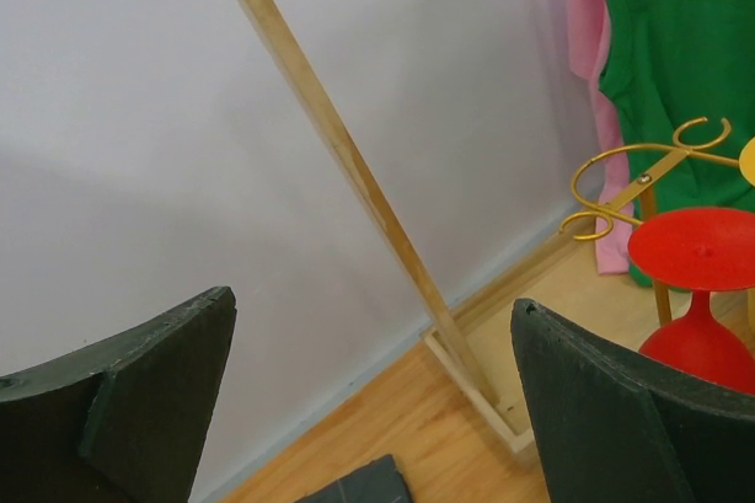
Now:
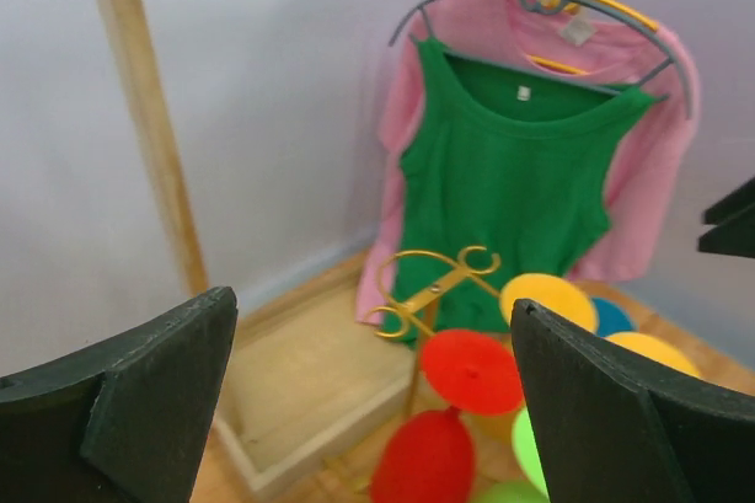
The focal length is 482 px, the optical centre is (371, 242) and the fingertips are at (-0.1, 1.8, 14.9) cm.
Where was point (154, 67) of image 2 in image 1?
[300, 54]
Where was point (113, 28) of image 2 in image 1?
[262, 34]
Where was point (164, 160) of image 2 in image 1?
[332, 133]
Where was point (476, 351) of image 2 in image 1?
[702, 226]
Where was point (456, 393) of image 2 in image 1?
[688, 278]
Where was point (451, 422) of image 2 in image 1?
[702, 324]
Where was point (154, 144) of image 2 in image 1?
[320, 121]
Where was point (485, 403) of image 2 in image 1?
[729, 279]
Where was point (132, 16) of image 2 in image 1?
[270, 17]
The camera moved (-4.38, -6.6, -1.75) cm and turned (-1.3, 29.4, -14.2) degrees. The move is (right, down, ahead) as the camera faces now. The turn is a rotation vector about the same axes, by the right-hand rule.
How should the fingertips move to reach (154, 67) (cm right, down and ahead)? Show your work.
Match in image 1: (300, 54)
Lens distortion: small
With the camera's turn undone = (300, 54) rotated by (1.3, -29.4, 14.2) degrees = (68, -51)
Shift in y = -51 - 67 = -118 px
Pixels from centre = -51 - 242 = -293 px
Depth = (focal length × move down - pixels from centre × move ahead) / shift = (482 × (-6.6) - (-293) × (-1.75)) / (-118) = (-3181.2 - 512.75) / (-118) = -3693.95 / (-118) = 31.3 cm
Right of the camera ≈ -14.3 cm
Down from the camera ≈ -11.6 cm
From the fingertips = (right, down, depth) - fingertips = (-14.3, -11.6, 31.3) - (-0.1, 1.8, 14.9) = (-14.2, -13.4, 16.4) cm
Between the fingers? no
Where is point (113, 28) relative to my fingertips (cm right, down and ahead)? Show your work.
Match in image 1: (262, 34)
Lens distortion: small
With the camera's turn undone = (262, 34) rotated by (1.3, -29.4, 14.2) degrees = (18, -101)
Shift in y = -101 - 28 = -129 px
Pixels from centre = -101 - 242 = -343 px
Depth = (focal length × move down - pixels from centre × move ahead) / shift = (482 × (-6.6) - (-343) × (-1.75)) / (-129) = (-3181.2 - 600.25) / (-129) = -3781.45 / (-129) = 29.3 cm
Right of the camera ≈ -15.9 cm
Down from the camera ≈ -13.2 cm
From the fingertips = (right, down, depth) - fingertips = (-15.9, -13.2, 29.3) - (-0.1, 1.8, 14.9) = (-15.8, -15.0, 14.4) cm
Between the fingers? no
